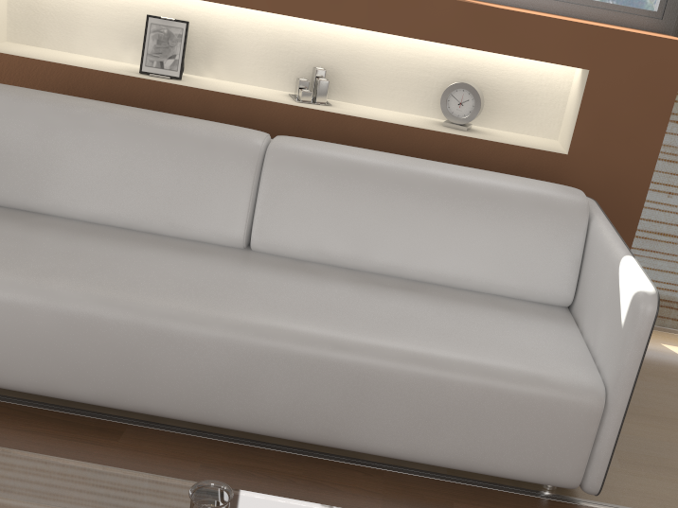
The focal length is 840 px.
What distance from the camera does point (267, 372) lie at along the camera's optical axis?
7.14 feet

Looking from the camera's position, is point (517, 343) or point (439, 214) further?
point (439, 214)

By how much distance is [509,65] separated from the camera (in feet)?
10.7

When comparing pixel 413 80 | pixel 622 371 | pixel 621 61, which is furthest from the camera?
pixel 413 80

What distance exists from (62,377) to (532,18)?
1965 mm

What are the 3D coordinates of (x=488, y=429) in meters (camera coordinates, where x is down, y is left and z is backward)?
(0.46, -0.39, -2.17)

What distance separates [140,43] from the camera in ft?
11.1

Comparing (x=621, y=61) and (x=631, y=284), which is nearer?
(x=631, y=284)

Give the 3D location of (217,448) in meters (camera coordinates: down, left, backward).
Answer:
(0.53, 0.33, -2.29)

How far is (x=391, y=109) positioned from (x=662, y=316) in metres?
1.38

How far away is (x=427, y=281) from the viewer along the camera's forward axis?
105 inches

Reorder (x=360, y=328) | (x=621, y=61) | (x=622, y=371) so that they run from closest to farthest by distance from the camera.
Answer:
(x=622, y=371) < (x=360, y=328) < (x=621, y=61)

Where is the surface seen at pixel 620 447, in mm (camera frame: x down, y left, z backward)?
(612, -888, -2604)

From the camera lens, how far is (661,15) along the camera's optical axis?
321 cm

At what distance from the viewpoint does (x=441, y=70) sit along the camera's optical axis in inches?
130

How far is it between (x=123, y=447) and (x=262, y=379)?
0.42 meters

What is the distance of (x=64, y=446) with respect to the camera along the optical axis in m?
2.20

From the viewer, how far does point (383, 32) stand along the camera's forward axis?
3028mm

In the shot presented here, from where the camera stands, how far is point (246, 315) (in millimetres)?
2204

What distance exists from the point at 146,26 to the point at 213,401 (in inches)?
65.0

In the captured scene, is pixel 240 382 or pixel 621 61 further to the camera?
pixel 621 61

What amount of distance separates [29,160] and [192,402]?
3.30 ft

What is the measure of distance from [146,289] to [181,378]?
257 millimetres
